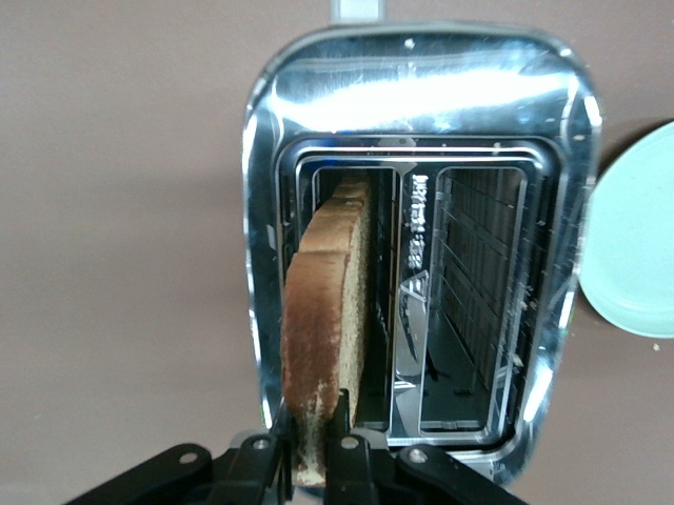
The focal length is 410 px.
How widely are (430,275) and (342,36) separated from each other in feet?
0.34

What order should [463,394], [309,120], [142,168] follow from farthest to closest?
1. [142,168]
2. [463,394]
3. [309,120]

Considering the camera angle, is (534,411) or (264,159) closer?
(264,159)

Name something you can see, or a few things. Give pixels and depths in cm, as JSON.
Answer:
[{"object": "slice", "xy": [326, 305], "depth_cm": 13.5}]

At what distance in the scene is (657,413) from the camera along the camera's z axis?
431mm

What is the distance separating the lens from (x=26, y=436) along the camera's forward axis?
437mm

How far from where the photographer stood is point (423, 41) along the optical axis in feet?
0.50

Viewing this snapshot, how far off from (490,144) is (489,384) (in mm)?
121

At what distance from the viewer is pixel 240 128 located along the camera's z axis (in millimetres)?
338

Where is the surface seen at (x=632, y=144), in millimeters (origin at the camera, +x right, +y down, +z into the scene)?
(244, -94, 338)

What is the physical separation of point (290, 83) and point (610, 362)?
42.5cm

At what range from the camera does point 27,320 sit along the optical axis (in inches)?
15.42

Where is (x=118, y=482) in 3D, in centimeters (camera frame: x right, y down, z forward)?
(-5.4, 5.5, 9.9)

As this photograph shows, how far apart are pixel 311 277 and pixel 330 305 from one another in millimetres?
12

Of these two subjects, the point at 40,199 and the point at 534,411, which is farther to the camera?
the point at 40,199

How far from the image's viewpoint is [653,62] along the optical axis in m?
0.32

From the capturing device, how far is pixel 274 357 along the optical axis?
0.641 ft

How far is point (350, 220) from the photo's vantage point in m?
0.17
